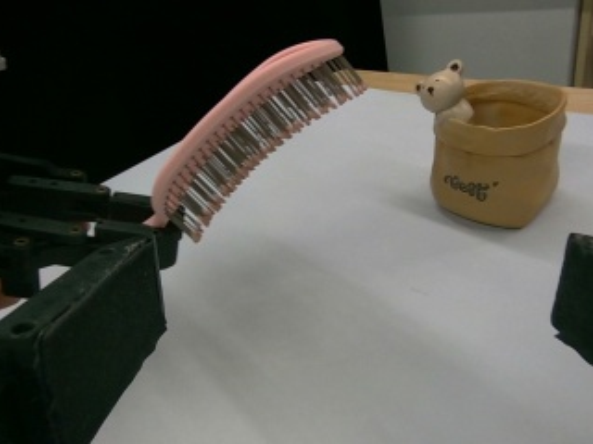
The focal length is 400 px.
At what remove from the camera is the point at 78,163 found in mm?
1120

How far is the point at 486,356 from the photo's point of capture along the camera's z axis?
20.1 centimetres

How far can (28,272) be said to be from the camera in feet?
0.629

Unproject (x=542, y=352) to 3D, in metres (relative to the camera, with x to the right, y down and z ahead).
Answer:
(0.123, 0.065, 0.193)

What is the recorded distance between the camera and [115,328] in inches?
2.96

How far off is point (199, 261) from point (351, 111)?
0.270 metres

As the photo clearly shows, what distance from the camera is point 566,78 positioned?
1.232 meters

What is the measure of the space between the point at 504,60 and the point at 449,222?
1.344m

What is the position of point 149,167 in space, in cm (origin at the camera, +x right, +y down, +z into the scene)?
(-19.0, -7.1, 53.3)

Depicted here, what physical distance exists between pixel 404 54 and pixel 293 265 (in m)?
1.622

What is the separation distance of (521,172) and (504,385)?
4.88 inches

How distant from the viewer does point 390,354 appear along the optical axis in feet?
0.718

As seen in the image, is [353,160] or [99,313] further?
[353,160]

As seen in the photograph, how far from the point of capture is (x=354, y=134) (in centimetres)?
44.0

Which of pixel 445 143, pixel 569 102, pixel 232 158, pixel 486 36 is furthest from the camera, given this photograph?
pixel 486 36

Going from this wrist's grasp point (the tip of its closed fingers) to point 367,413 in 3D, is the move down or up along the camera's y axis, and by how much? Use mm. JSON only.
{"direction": "down", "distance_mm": 89}

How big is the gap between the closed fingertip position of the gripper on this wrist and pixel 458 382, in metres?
0.129

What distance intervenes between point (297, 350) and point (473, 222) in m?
0.151

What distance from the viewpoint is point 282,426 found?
20.6 cm

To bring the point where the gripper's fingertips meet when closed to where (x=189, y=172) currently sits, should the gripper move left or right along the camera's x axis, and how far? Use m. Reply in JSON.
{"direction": "left", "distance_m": 0.065}

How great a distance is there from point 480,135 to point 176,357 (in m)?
0.234

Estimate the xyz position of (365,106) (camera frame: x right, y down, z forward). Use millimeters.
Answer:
(86, -143, 492)

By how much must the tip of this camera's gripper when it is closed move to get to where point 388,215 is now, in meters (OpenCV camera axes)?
(0.057, -0.012, 0.203)

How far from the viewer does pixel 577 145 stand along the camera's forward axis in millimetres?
312

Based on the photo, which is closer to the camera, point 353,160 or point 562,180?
point 562,180

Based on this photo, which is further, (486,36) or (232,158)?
(486,36)

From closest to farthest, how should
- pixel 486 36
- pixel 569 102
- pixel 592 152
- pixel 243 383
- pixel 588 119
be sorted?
pixel 243 383
pixel 592 152
pixel 588 119
pixel 569 102
pixel 486 36
